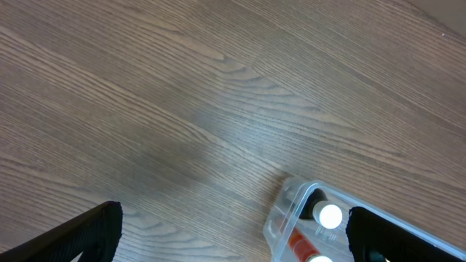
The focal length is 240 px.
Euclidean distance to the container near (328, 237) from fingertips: 0.386 m
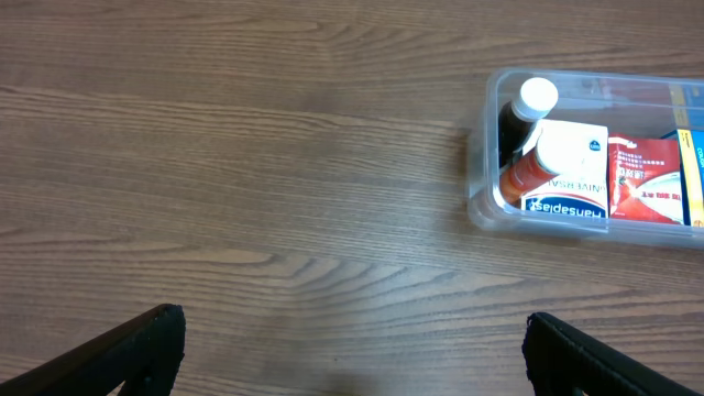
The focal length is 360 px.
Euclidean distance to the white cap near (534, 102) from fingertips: 0.254 m
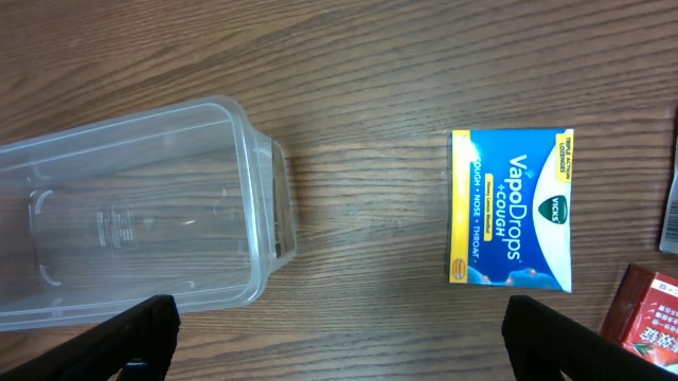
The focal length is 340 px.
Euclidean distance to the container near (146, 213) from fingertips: 0.309 m
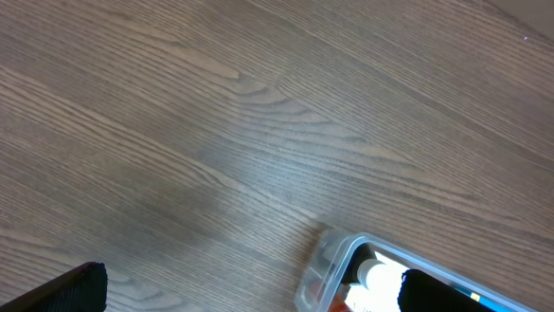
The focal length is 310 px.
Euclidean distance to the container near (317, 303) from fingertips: 0.243 m
